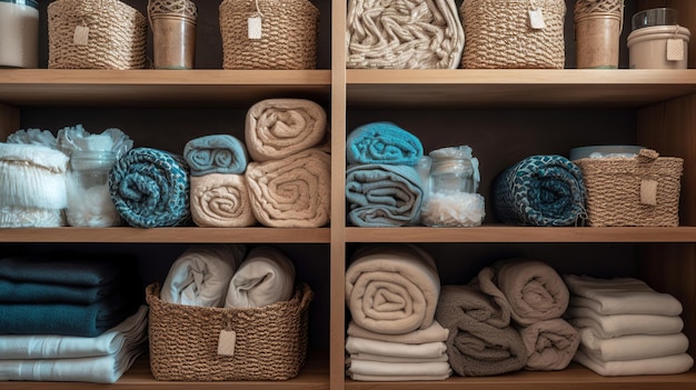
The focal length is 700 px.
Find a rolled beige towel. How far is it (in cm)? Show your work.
Location: (291, 190)
Edge pixels: (250, 198), (330, 182)
Apparent span = sqrt((330 - 250)^2 + (198 - 182)^2) = 82 px
True span ≈ 17.8 cm
Distance from the camera = focal length * true span / apparent span = 700 * 17.8 / 82 = 152.0 cm
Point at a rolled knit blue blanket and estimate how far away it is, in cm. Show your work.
Location: (540, 192)
Edge pixels: (493, 195), (585, 191)
Apparent span = sqrt((585 - 493)^2 + (195 - 191)^2) = 92 px
True span ≈ 20.2 cm
Distance from the camera = focal length * true span / apparent span = 700 * 20.2 / 92 = 153.7 cm
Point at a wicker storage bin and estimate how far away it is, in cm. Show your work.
Location: (212, 328)
Edge pixels: (150, 341), (306, 337)
Apparent span = sqrt((306 - 150)^2 + (341 - 337)^2) = 156 px
True span ≈ 33.7 cm
Distance from the camera = focal length * true span / apparent span = 700 * 33.7 / 156 = 151.2 cm
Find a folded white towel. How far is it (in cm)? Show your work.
Location: (620, 297)
Edge pixels: (568, 288), (682, 307)
Apparent span = sqrt((682 - 568)^2 + (307 - 288)^2) = 116 px
True span ≈ 25.9 cm
Distance from the camera = focal length * true span / apparent span = 700 * 25.9 / 116 = 156.3 cm
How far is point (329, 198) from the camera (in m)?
1.525
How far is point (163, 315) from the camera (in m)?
1.525
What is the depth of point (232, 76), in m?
1.492
